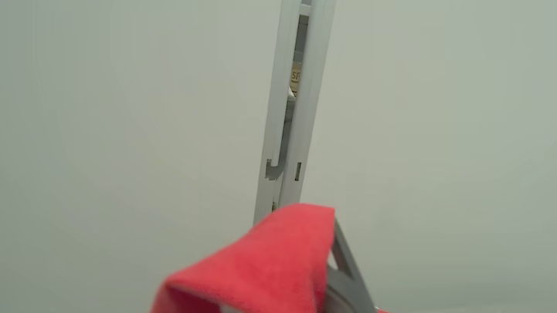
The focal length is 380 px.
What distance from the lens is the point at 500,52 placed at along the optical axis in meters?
0.73

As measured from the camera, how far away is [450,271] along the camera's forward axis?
2.767 ft

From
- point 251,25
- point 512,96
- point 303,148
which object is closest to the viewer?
point 251,25

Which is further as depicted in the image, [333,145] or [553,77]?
[553,77]

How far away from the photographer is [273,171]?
0.67m

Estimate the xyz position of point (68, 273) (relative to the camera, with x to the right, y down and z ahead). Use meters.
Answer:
(-0.341, 0.191, 0.611)

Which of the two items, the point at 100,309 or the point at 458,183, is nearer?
the point at 100,309

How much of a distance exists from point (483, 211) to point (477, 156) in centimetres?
14.2

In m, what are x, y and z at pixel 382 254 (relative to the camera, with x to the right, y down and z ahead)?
(0.221, 0.210, 0.779)

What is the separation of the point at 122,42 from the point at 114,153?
0.535 feet

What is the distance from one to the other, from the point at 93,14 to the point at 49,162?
0.723 ft

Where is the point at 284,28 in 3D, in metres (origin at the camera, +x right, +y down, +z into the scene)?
(0.011, -0.201, 0.613)

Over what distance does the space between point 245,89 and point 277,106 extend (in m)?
0.06

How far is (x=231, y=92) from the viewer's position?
0.62m

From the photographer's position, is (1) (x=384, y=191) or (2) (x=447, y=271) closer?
(1) (x=384, y=191)

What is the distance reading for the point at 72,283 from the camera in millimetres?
617

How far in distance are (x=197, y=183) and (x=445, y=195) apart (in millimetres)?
512

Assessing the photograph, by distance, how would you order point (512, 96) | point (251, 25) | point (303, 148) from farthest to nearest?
point (512, 96) > point (303, 148) > point (251, 25)

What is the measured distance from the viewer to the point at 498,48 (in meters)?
0.72

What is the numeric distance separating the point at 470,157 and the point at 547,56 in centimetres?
25.7

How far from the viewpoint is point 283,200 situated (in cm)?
69.1

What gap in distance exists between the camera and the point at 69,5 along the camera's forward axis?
52.0cm

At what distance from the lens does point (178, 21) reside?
56.6 centimetres
